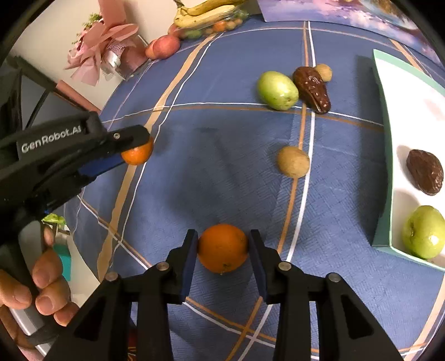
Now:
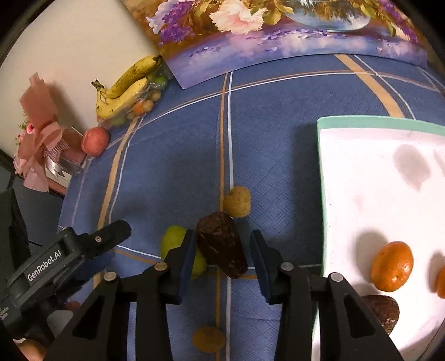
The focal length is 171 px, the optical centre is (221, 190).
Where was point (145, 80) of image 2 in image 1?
[232, 6]
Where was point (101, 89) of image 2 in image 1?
[182, 7]
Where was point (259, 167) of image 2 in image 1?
[334, 65]
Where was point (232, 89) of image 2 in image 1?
[312, 29]
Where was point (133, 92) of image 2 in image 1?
[220, 11]
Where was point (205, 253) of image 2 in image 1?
[302, 84]
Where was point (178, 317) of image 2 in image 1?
[252, 151]
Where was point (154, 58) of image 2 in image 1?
out of view
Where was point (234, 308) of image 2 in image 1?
[317, 140]
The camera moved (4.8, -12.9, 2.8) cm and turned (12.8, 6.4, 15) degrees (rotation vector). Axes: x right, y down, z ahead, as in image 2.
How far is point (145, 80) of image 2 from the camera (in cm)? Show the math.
In image 1: (232, 6)
Lens distortion: too large to triangulate
Depth: about 26.0 cm
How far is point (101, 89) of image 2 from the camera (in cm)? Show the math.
In image 1: (182, 7)
Lens distortion: too large to triangulate
Depth: about 28.9 cm
